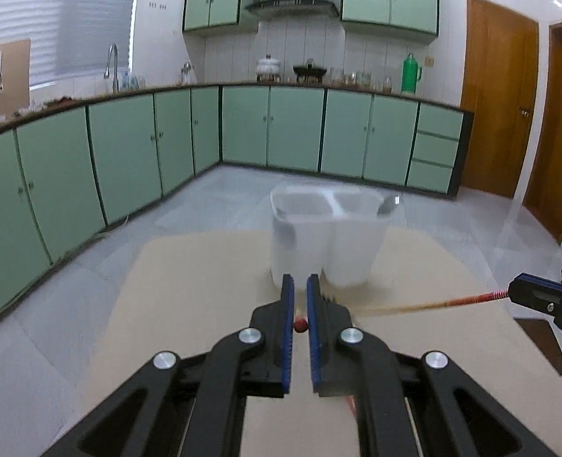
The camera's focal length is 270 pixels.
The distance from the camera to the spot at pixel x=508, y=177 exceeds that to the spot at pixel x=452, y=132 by 1.3 ft.
